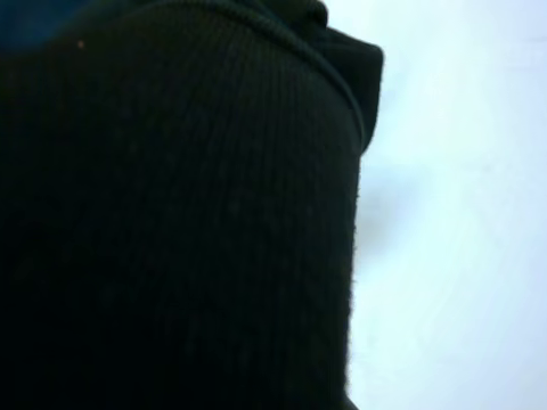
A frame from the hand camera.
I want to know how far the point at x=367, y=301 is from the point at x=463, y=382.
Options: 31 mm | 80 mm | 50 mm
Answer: 80 mm
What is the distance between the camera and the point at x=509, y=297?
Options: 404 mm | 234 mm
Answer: 234 mm
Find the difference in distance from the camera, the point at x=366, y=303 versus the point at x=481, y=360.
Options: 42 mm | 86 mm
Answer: 42 mm
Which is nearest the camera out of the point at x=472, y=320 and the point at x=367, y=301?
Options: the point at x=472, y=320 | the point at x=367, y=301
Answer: the point at x=472, y=320
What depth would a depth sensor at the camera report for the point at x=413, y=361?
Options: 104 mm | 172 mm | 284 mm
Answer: 284 mm
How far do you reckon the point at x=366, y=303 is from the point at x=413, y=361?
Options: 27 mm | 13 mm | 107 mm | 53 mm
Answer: 53 mm
